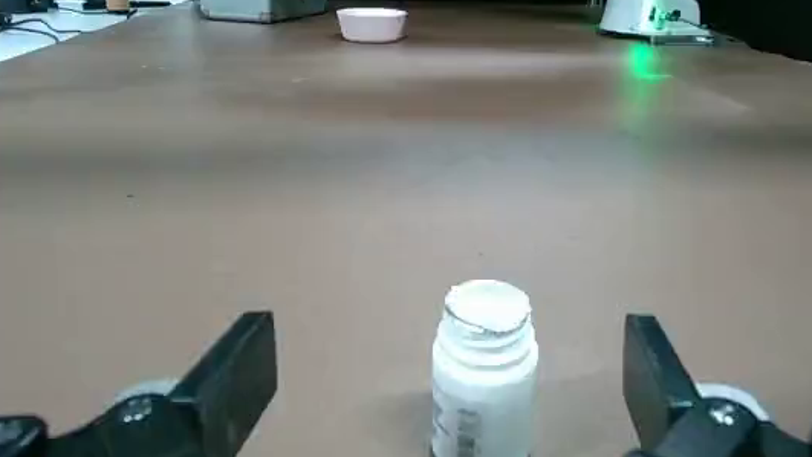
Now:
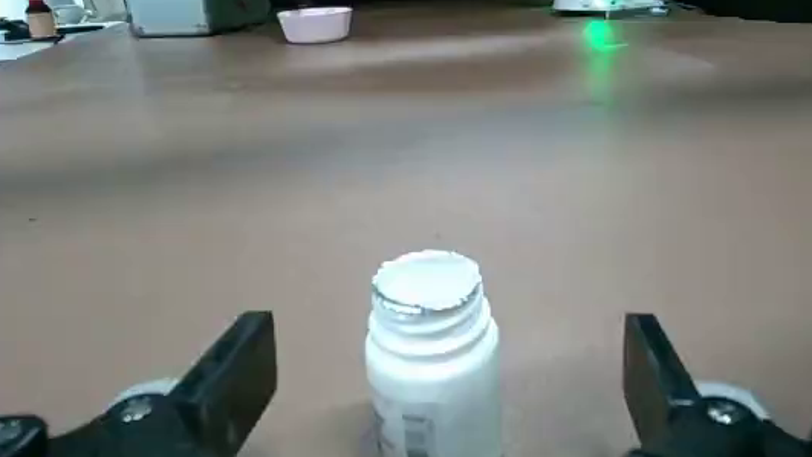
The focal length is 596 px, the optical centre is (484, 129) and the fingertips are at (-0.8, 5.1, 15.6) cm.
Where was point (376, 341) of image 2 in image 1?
[443, 348]
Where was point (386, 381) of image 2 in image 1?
[447, 380]
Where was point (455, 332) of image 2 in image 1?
[506, 349]
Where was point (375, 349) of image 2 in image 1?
[442, 354]
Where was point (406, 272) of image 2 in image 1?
[472, 297]
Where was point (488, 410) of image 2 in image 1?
[525, 412]
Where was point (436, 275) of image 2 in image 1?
[496, 303]
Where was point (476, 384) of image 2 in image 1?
[517, 391]
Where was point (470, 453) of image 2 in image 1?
[507, 444]
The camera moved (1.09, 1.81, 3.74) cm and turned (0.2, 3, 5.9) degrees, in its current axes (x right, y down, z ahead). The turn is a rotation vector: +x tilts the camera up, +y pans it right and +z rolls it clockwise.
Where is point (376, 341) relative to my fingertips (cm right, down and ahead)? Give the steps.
In image 1: (443, 348)
Lens distortion: small
Corrected for the turn = (443, 348) rotated by (-0.2, -3, -5.9) degrees = (435, 356)
Shift in x = 435 - 376 = 59 px
Pixels from centre = 435 - 484 = -49 px
Depth = (focal length × move right - pixels from centre × move ahead) / shift = (596 × 1.09 - (-49) × 3.74) / 59 = (649.64 - (-183.26)) / 59 = 832.9 / 59 = 14.1 cm
Right of the camera = (x - centre x) × depth / focal length = (376 - 484) × 14.1 / 596 = -2.6 cm
Down from the camera = (y - centre y) × depth / focal length = (341 - 129) × 14.1 / 596 = 5.0 cm
From the fingertips = (right, down, depth) - fingertips = (-2.6, 5.0, 14.1) - (-0.8, 5.1, 15.6) = (-1.8, -0.1, -1.5) cm
If I closed now, would that point be between the fingertips? yes
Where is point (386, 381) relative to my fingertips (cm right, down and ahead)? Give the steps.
In image 1: (447, 380)
Lens distortion: small
Corrected for the turn = (447, 380) rotated by (-0.2, -3, -5.9) degrees = (442, 387)
Shift in x = 442 - 386 = 56 px
Pixels from centre = 442 - 484 = -42 px
Depth = (focal length × move right - pixels from centre × move ahead) / shift = (596 × 1.09 - (-42) × 3.74) / 56 = (649.64 - (-157.08)) / 56 = 806.72 / 56 = 14.4 cm
Right of the camera = (x - centre x) × depth / focal length = (386 - 484) × 14.4 / 596 = -2.4 cm
Down from the camera = (y - centre y) × depth / focal length = (381 - 129) × 14.4 / 596 = 6.1 cm
From the fingertips = (right, down, depth) - fingertips = (-2.4, 6.1, 14.4) - (-0.8, 5.1, 15.6) = (-1.6, 1.0, -1.2) cm
If I closed now, would that point be between the fingertips? yes
